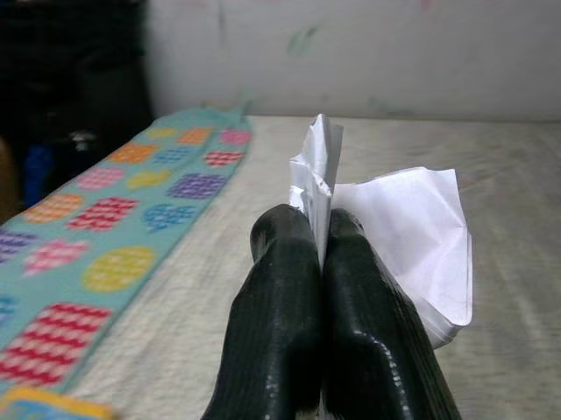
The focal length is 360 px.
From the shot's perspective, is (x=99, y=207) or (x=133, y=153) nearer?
(x=99, y=207)

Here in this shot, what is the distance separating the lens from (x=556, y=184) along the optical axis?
902 mm

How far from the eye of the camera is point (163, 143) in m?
1.280

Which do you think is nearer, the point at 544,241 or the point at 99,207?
the point at 544,241

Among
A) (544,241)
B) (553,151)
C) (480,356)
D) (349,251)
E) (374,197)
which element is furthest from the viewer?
(553,151)

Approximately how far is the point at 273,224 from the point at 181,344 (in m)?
0.555

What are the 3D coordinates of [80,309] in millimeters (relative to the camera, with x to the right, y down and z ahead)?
(-362, 187, 648)

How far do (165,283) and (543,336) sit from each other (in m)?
0.642

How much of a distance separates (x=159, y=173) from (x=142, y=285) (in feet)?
1.570

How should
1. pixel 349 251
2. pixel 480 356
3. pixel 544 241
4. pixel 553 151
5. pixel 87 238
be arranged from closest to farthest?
1. pixel 349 251
2. pixel 480 356
3. pixel 544 241
4. pixel 87 238
5. pixel 553 151

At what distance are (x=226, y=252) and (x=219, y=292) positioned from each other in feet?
0.379

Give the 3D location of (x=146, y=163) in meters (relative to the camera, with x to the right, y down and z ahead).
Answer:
(-0.429, -0.141, 1.155)

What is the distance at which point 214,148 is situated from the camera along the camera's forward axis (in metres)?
1.220

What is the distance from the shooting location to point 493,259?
2.250 feet

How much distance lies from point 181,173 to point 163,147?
227 mm

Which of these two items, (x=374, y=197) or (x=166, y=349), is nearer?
(x=374, y=197)

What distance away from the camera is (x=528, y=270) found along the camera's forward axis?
0.654m

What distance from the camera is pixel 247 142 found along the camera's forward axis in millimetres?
1253

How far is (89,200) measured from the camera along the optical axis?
3.203ft

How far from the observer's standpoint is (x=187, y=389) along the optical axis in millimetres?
505

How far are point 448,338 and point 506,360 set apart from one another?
1.784 feet

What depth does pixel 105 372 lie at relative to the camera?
0.542m

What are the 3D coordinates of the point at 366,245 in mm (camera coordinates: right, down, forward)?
(18, 8, 72)
